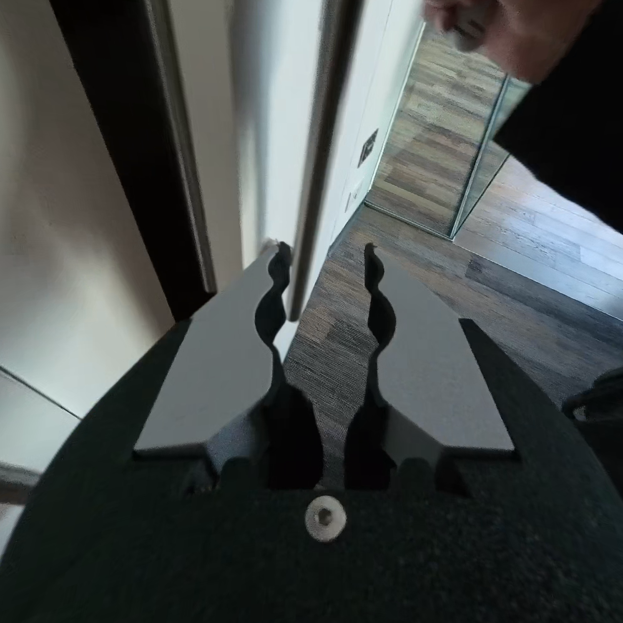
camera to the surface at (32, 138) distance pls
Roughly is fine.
0.3 m
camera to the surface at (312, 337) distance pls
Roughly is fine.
1.5 m
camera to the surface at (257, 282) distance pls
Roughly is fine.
0.1 m
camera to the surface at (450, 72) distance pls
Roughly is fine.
3.2 m
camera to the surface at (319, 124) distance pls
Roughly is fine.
0.3 m
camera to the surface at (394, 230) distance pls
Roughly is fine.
1.9 m
